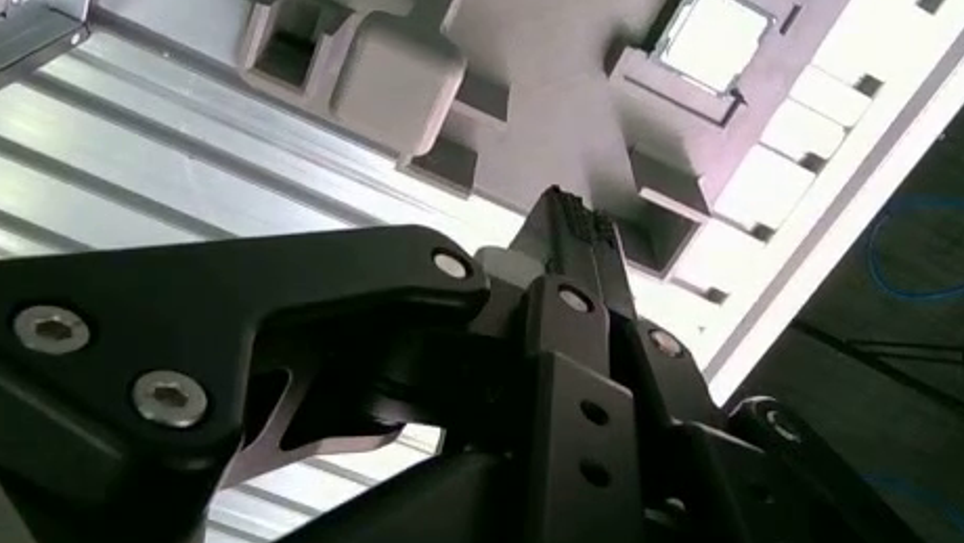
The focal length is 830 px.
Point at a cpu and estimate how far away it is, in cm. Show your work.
Pixel: (713, 36)
Edge pixels: (674, 13), (749, 60)
Span in pixels = √((749 - 674)² + (60 - 13)²) = 89 px
Physical span ≈ 3.6 cm
Distance from the camera = focal length × physical span / span in pixels = 830 × 3.6 / 89 = 33.6 cm
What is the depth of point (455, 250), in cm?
12.2
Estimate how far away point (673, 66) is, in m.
0.335
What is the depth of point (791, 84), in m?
0.350
